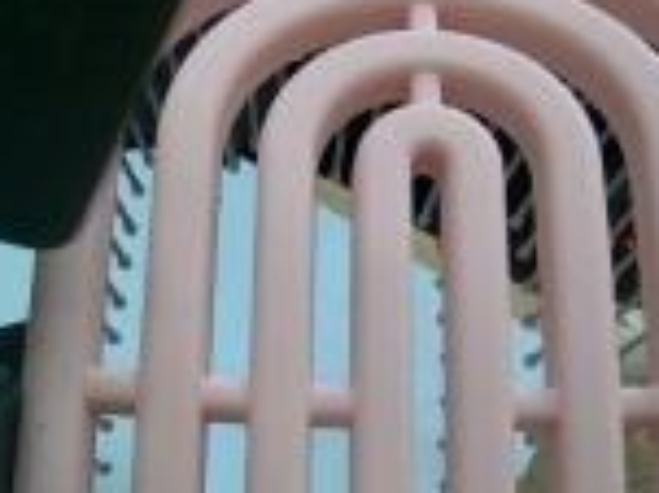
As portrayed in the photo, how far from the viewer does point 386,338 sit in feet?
0.256

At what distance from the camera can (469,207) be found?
8.4cm

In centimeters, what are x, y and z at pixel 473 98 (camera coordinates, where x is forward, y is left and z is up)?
(9.1, -1.4, 1.4)

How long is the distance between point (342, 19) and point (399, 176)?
0.020 m

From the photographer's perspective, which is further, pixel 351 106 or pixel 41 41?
pixel 351 106

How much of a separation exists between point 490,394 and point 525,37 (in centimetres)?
3.7

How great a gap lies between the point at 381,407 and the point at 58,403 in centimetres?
2.5

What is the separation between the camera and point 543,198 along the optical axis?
3.30 inches

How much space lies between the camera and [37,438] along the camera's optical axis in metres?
0.072

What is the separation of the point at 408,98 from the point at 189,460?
0.135 ft

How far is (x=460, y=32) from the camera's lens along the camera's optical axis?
0.320 feet

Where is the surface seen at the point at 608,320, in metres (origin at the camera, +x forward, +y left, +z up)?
(0.077, -0.023, -0.006)

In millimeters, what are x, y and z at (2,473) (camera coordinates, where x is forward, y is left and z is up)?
(72, 25, -18)

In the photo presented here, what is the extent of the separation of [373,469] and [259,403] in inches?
0.41

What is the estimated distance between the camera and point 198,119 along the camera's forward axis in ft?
0.278

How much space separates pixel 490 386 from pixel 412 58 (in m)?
0.033

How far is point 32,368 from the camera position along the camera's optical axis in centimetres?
7.4

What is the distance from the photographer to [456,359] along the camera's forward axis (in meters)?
0.078

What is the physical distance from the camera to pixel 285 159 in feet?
0.280

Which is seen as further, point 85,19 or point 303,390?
point 303,390
